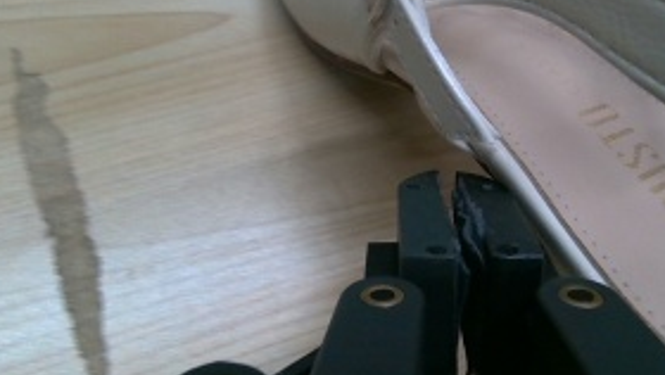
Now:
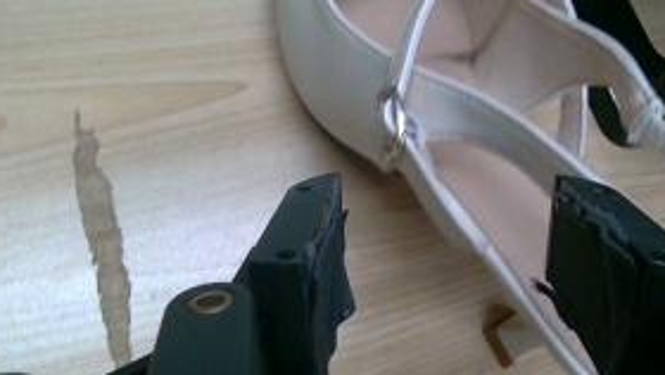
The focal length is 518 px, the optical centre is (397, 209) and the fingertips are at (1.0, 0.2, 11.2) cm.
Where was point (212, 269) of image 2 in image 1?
[205, 236]
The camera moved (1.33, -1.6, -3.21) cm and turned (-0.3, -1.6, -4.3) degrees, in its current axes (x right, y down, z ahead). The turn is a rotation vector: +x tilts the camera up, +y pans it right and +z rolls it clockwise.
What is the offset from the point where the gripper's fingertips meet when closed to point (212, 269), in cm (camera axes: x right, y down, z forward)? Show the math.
Same point in image 1: (205, 236)
Lens distortion: small
With the camera's turn undone = (205, 236) rotated by (0.3, 1.6, 4.3) degrees = (220, 219)
Parallax in y = 219 - 269 = -50 px
Pixels from centre = 219 - 209 = 10 px
Depth = (focal length × move down - pixels from centre × move ahead) / parallax = (518 × (-1.6) - 10 × (-3.21)) / (-50) = (-828.8 - (-32.1)) / (-50) = -796.7 / (-50) = 15.9 cm
Right of the camera = (x - centre x) × depth / focal length = (212 - 397) × 15.9 / 518 = -5.7 cm
Down from the camera = (y - centre y) × depth / focal length = (269 - 209) × 15.9 / 518 = 1.8 cm
Offset = (right, down, depth) - fingertips = (-5.7, 1.8, 15.9) - (1.0, 0.2, 11.2) = (-6.7, 1.6, 4.7) cm
If I closed now, would that point be between the fingertips? no
